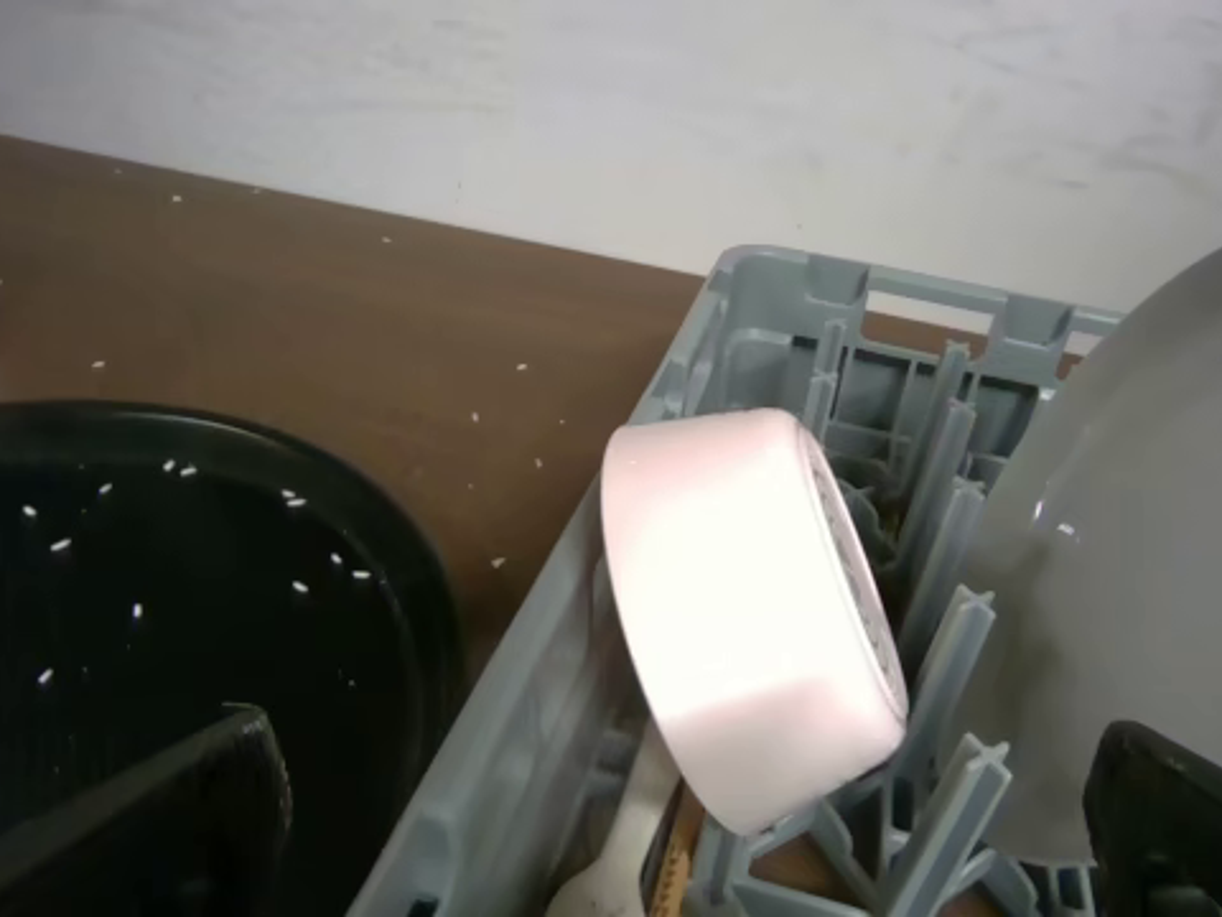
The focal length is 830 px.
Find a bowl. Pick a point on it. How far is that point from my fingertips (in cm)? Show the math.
Where the fingertips would meet: at (672, 761), depth: about 9.5 cm
Bowl: at (747, 612), depth: about 19.3 cm
Ahead = object depth - fingertip depth = 19.3 - 9.5 = 9.8 cm
Right of the fingertips: about 1.7 cm
Down from the fingertips: about 0.1 cm
Total distance = sqrt(ahead^2 + right^2 + down^2) = sqrt(9.8^2 + 1.7^2 + 0.1^2) = 9.9 cm
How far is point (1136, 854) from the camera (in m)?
0.086
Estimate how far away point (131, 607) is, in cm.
30.6
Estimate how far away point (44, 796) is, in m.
0.245
